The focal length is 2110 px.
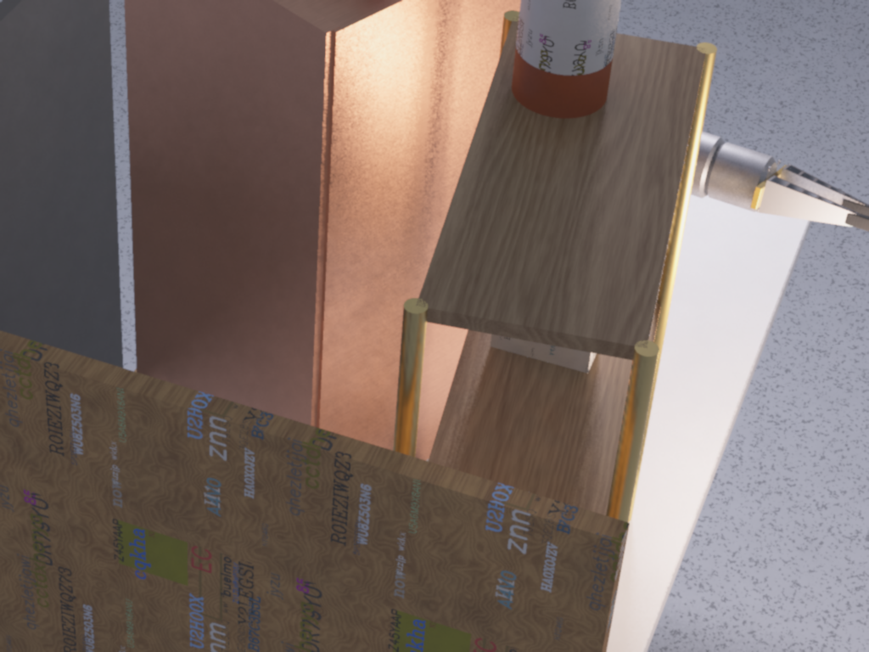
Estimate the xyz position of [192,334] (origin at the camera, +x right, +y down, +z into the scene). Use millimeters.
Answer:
(-232, 8, 2016)

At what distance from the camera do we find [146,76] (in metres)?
1.876

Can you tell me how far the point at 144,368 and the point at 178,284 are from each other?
153 mm

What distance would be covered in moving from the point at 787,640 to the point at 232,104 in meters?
1.418

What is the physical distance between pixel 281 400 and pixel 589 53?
1.697 feet

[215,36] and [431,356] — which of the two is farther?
[431,356]

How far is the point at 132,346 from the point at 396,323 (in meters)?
1.383

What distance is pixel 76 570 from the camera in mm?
1673

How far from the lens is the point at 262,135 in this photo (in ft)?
5.857

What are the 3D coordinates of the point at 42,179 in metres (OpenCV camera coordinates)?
(-0.497, -0.186, 2.673)

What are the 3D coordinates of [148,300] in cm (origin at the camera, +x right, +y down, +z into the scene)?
(-27.7, -2.4, 204.8)

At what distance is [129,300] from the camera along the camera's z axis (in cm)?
334.5

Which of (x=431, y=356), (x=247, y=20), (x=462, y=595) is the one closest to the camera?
(x=462, y=595)

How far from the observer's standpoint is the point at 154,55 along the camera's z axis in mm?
1851

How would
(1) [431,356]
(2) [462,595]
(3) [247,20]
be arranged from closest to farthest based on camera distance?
(2) [462,595] < (3) [247,20] < (1) [431,356]

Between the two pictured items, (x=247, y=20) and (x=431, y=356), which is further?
(x=431, y=356)

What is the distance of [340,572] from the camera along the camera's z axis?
61.52 inches

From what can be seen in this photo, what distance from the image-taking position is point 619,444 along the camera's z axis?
148.6 cm

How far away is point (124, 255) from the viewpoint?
11.248ft

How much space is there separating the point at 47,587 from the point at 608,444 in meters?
0.473

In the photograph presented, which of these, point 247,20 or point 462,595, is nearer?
point 462,595

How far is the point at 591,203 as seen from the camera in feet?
5.094

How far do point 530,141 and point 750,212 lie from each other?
91.5cm
